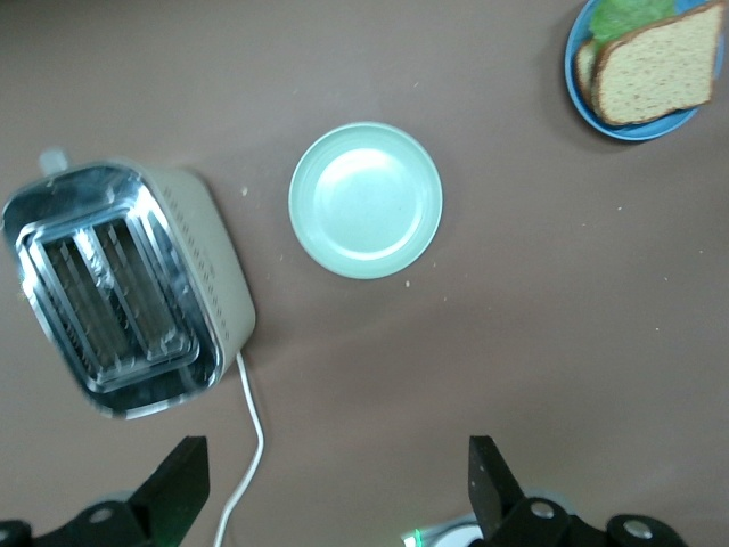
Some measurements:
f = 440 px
> Work out how far the point at (517, 246) is from the point at (264, 282). Report lengths in inches. Leave out the unit.
13.9
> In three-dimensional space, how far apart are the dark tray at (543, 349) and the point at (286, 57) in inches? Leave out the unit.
Not in frame.
> Give a pixel on the toaster, and its distance along the optical axis in inches.
(125, 291), 16.9 inches
